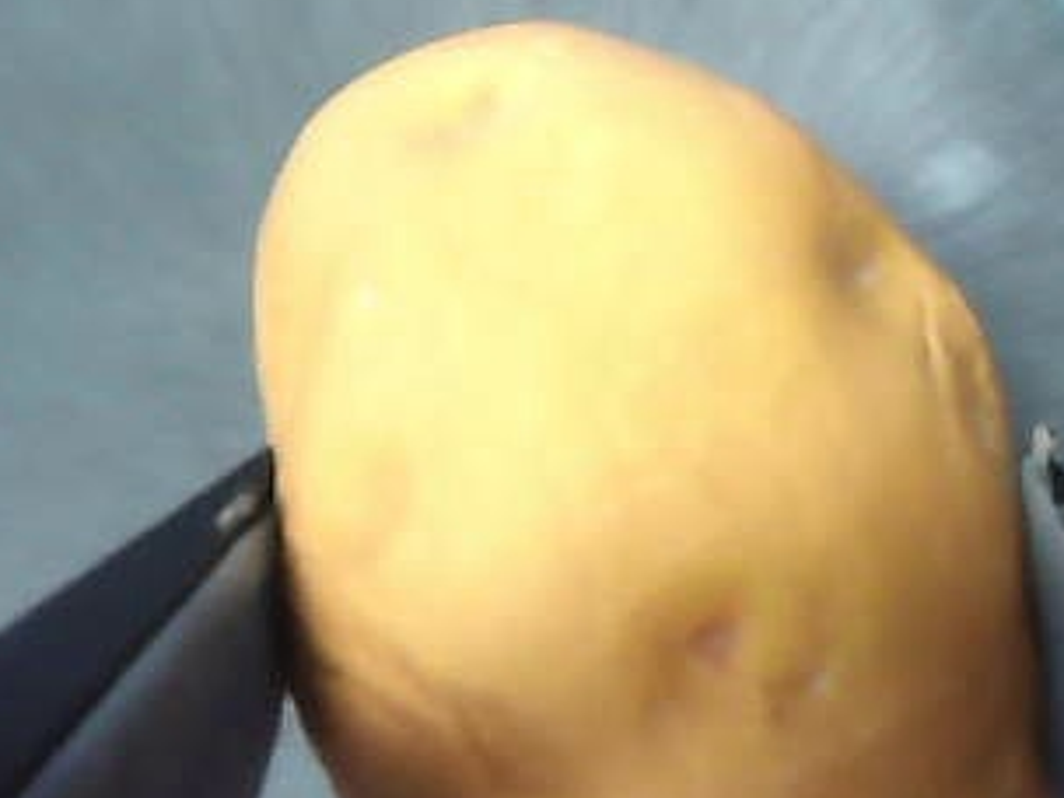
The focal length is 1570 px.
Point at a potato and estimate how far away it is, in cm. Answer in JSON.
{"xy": [642, 432], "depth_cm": 10.2}
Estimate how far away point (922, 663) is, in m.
0.105
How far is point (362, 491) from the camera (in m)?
0.106
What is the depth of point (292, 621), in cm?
11.6
